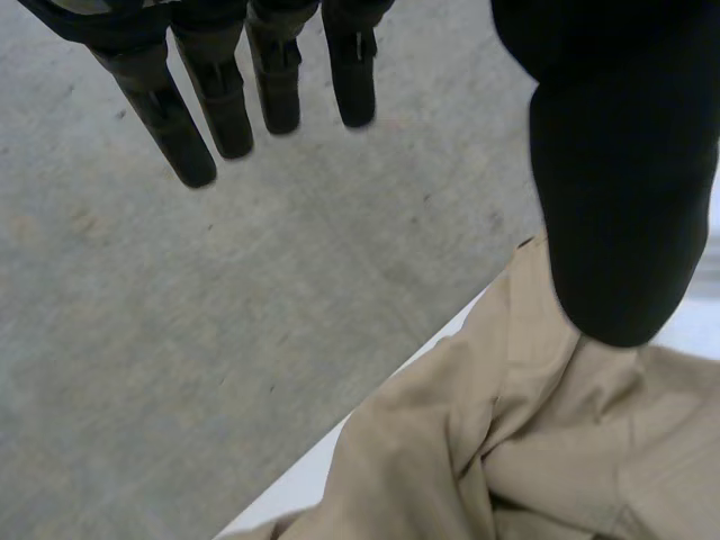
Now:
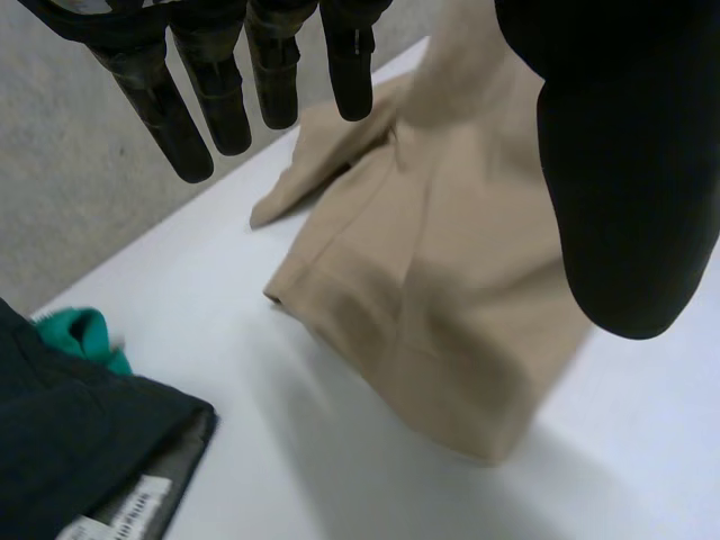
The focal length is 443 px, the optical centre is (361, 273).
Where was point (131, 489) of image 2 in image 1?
out of view
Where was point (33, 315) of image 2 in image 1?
out of view
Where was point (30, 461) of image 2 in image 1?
out of view
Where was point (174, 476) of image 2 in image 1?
out of view
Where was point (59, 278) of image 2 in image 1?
[211, 522]
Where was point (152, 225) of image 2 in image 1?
[298, 457]
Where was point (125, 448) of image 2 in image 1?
out of view
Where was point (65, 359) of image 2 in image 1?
out of view
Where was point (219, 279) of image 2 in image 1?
out of view
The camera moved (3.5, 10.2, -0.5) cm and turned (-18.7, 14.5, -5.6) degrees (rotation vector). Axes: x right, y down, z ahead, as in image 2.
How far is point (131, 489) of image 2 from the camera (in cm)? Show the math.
Same point in image 1: out of view, so can't triangulate
Depth by eye ~ 21.9 cm
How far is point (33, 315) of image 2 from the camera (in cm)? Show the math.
Same point in image 1: out of view, so can't triangulate
Depth by eye ~ 57.2 cm
